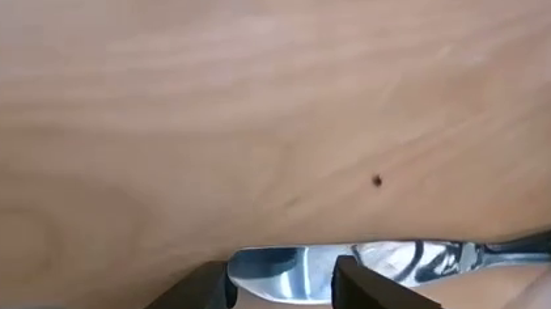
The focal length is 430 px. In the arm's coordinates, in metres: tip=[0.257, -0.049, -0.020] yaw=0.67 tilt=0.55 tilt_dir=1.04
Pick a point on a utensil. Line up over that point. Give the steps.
Utensil: pixel (282, 274)
Spot straight below the gripper: (274, 275)
Offset right in the picture ~ 0.001 m
Offset up in the picture ~ 0.002 m
Picture right, in the arm's axes = (cos(yaw), sin(yaw)) = (cos(0.67), sin(0.67)) = (0.784, 0.621)
Picture up, in the arm's axes = (-sin(yaw), cos(yaw)) = (-0.621, 0.784)
Move = offset right * picture right + offset up * picture up = 0.001 * (0.784, 0.621) + 0.002 * (-0.621, 0.784) = (0.000, 0.002) m
Target = tip + move = (0.257, -0.049) + (0.000, 0.002) = (0.257, -0.047) m
Length of the move = sqrt(0.000**2 + 0.002**2) = 0.002 m
Lined up already (within 0.02 m)? 0.002 < 0.02, so yes
